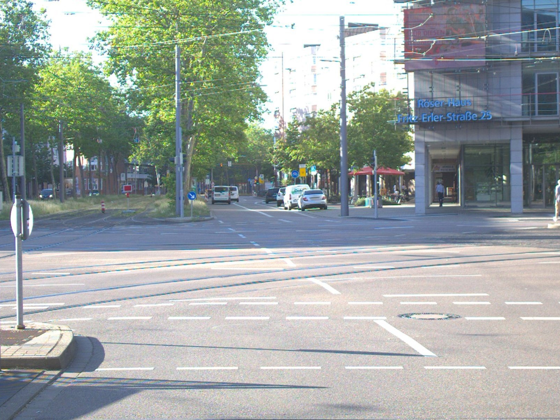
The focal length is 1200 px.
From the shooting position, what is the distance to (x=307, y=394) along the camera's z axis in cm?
905

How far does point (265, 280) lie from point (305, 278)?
0.80 meters

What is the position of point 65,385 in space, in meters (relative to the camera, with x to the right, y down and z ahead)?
(-1.70, 1.39, 9.55)

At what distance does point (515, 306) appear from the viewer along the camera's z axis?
51.9 ft

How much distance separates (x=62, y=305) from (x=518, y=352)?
730cm

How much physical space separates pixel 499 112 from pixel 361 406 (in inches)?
2148

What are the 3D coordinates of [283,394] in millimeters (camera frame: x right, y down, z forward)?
(26, 1377, 9027)

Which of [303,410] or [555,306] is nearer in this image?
[303,410]

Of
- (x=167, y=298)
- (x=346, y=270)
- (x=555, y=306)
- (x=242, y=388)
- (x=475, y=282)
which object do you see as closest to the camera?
(x=242, y=388)

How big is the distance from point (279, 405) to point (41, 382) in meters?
2.16

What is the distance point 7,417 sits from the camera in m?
8.11

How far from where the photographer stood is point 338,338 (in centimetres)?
1243

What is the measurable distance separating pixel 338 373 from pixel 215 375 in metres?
1.03

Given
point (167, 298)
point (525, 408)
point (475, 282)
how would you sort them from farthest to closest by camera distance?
1. point (475, 282)
2. point (167, 298)
3. point (525, 408)

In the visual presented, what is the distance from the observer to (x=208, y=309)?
15469 mm

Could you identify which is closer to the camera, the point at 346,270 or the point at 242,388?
the point at 242,388

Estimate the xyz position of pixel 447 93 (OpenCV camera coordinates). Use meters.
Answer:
(8.96, -6.19, 64.11)

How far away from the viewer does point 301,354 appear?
11279mm

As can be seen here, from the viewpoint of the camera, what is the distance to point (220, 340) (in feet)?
40.3

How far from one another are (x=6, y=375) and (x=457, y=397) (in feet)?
12.2

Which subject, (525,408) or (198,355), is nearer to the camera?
(525,408)

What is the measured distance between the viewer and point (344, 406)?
8.52 meters

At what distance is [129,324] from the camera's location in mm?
13706
